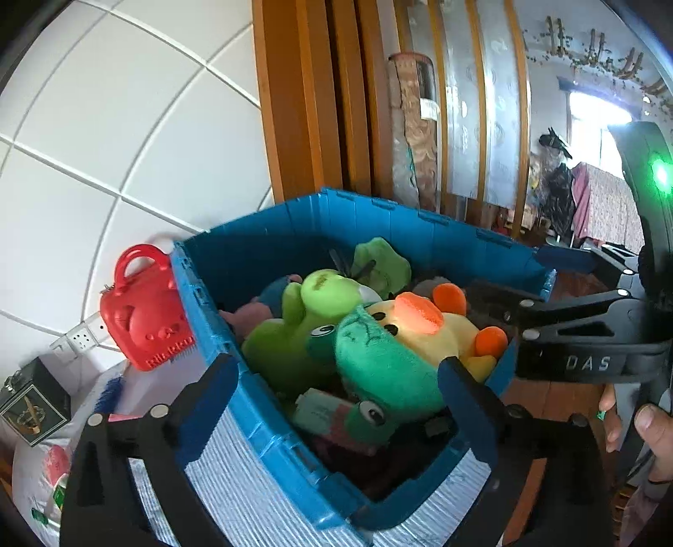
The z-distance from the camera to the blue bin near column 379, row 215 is 515 mm.
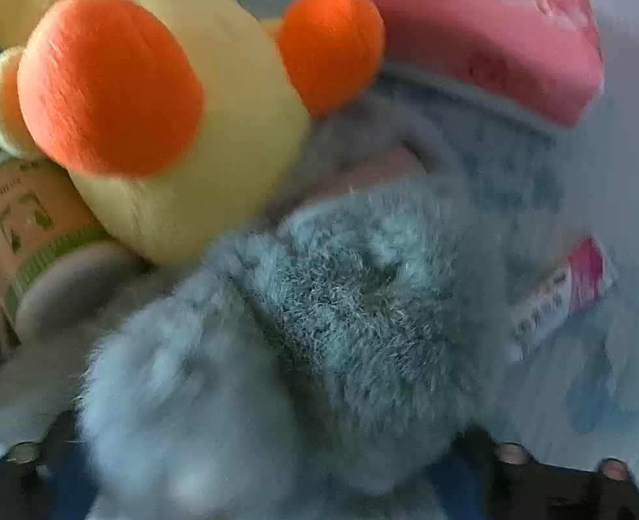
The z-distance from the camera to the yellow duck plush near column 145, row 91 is 67 mm.
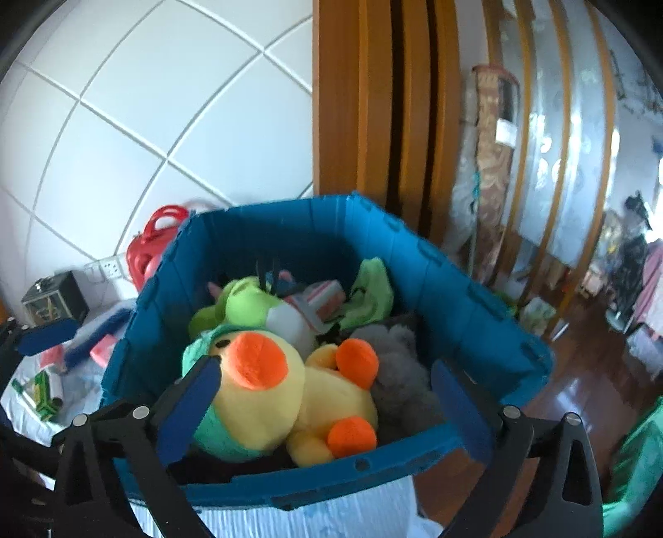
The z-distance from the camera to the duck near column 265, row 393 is 160 mm.
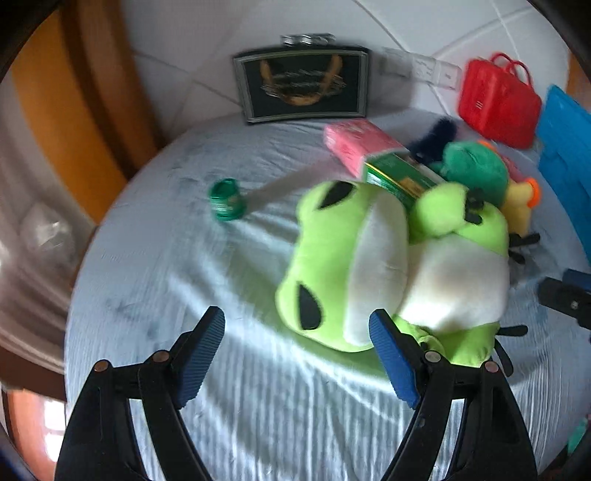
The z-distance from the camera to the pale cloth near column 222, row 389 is 188 mm.
